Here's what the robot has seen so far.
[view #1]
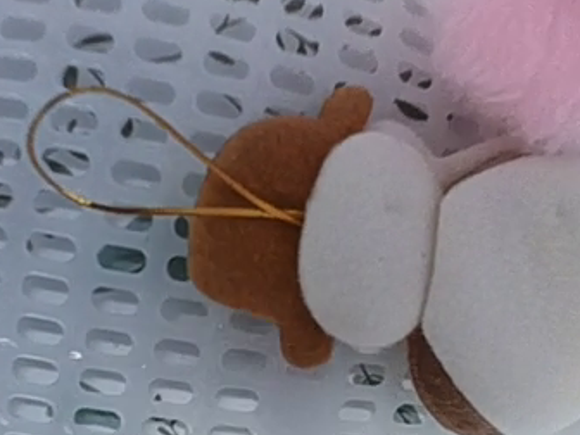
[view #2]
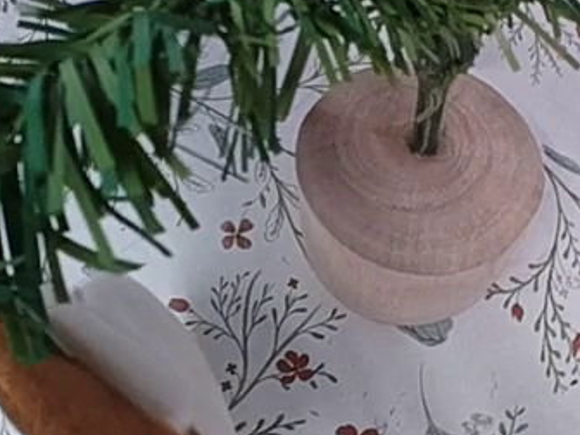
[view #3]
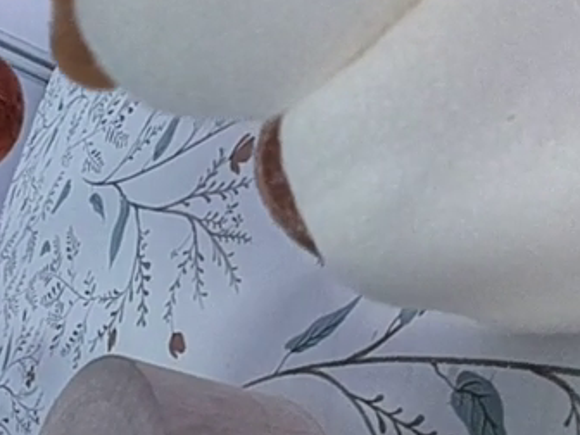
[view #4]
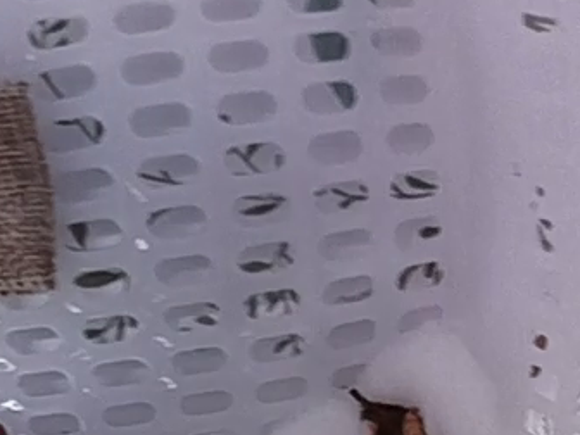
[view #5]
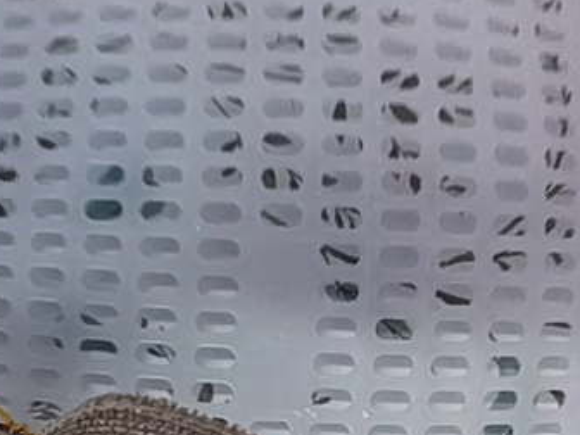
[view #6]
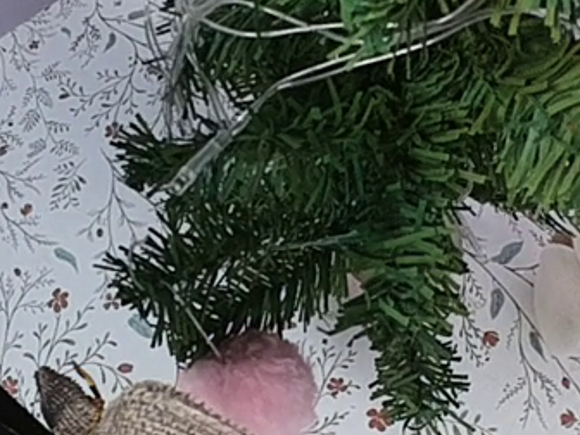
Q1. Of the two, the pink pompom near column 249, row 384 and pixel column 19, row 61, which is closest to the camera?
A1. pink pompom near column 249, row 384

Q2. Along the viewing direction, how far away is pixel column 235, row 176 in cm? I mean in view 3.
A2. 22

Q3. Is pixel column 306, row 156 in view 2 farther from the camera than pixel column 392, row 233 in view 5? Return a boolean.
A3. True

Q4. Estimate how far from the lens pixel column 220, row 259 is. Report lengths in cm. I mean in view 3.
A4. 20

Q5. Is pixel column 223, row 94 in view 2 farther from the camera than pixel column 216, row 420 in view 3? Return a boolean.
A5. True

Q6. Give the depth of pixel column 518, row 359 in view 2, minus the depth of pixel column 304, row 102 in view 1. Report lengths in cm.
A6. 7

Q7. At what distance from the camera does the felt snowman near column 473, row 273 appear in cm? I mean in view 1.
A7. 13

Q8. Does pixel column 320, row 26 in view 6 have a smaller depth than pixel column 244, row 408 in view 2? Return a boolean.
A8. True

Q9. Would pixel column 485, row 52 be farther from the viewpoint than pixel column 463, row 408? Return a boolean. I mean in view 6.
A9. False

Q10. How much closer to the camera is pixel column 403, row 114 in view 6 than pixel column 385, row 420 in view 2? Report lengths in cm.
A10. 4

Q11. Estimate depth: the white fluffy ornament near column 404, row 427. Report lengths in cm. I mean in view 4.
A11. 12

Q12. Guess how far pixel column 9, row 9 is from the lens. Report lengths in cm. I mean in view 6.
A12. 64

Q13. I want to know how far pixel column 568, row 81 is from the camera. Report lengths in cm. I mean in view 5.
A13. 16

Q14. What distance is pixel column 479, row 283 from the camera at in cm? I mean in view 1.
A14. 13

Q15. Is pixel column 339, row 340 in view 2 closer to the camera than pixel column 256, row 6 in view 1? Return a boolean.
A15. False

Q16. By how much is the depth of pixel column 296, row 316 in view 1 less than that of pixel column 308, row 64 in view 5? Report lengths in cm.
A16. 4

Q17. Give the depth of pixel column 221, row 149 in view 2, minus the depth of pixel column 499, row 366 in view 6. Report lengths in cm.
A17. -12

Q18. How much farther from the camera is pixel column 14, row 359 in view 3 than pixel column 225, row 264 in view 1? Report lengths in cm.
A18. 23

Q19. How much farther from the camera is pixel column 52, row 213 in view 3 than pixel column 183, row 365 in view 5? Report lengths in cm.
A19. 24

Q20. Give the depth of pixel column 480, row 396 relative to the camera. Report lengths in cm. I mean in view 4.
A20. 12

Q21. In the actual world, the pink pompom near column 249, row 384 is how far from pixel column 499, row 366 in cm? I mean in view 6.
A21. 22

